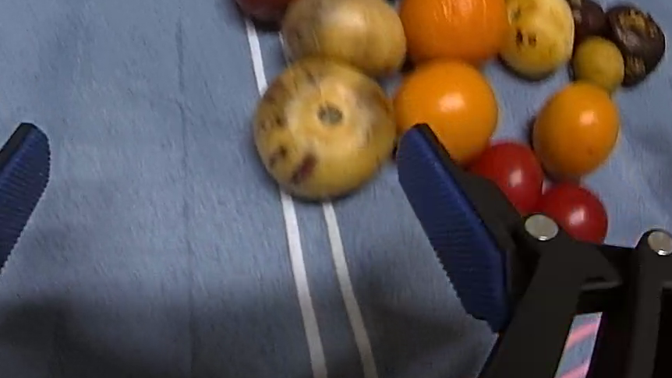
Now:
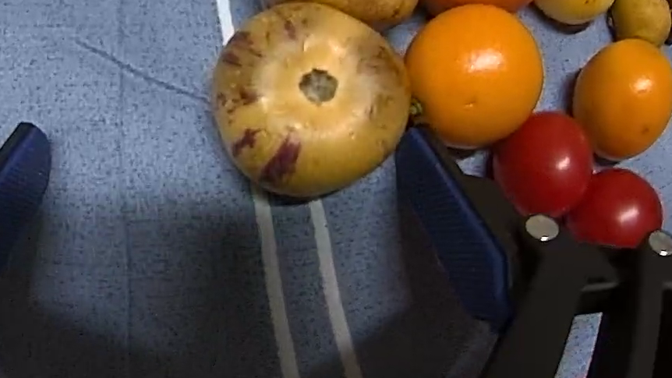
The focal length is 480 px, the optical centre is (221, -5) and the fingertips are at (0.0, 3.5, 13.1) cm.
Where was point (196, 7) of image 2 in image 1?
[238, 64]
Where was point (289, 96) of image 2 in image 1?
[310, 123]
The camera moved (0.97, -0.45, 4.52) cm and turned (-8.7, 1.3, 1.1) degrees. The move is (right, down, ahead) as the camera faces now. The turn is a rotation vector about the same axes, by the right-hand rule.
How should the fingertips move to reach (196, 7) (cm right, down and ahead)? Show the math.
In image 1: (238, 64)
Lens distortion: small
Corrected for the turn = (238, 64) rotated by (8.7, -1.3, -1.1) degrees = (228, -10)
Disparity in x = 228 − 196 = 32 px
Pixels from centre = 228 − 221 = 7 px
Depth = (focal length × move right − pixels from centre × move ahead) ÷ disparity = (480 × 0.97 − 7 × 4.52) ÷ 32 = (465.6 − 31.64) ÷ 32 = 433.96 ÷ 32 = 13.6 cm
Right of the camera = (x − centre x) × depth ÷ focal length = (196 − 221) × 13.6 ÷ 480 = -0.7 cm
Down from the camera = (y − centre y) × depth ÷ focal length = (7 − (-5)) × 13.6 ÷ 480 = 0.3 cm
Offset = (right, down, depth) − fingertips = (-0.7, 0.3, 13.6) − (0.0, 3.5, 13.1) = (-0.7, -3.2, 0.5) cm
Would the fingertips close on that exact spot? no
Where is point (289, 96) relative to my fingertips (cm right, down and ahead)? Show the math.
In image 1: (310, 123)
Lens distortion: too large to triangulate
Estimated depth ≈ 9.7 cm
Right of the camera = (x − centre x) × depth ÷ focal length = (289 − 221) × 9.7 ÷ 480 = 1.4 cm
Down from the camera = (y − centre y) × depth ÷ focal length = (96 − (-5)) × 9.7 ÷ 480 = 2.0 cm
Offset = (right, down, depth) − fingertips = (1.4, 2.0, 9.7) − (0.0, 3.5, 13.1) = (1.4, -1.5, -3.4) cm
Would the fingertips close on that exact spot? no
